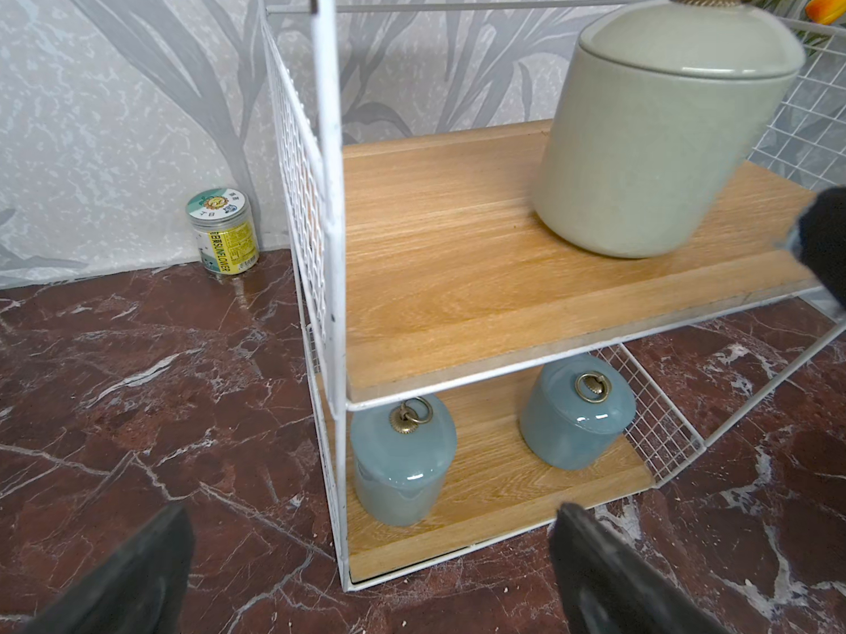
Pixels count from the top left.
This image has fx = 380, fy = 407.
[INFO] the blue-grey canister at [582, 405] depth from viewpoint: 0.309 m
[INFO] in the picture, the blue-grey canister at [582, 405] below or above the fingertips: above
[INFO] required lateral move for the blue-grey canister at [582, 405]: right
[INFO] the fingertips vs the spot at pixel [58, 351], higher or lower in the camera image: lower
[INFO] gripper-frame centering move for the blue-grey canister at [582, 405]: right by 0.172 m / down by 0.117 m
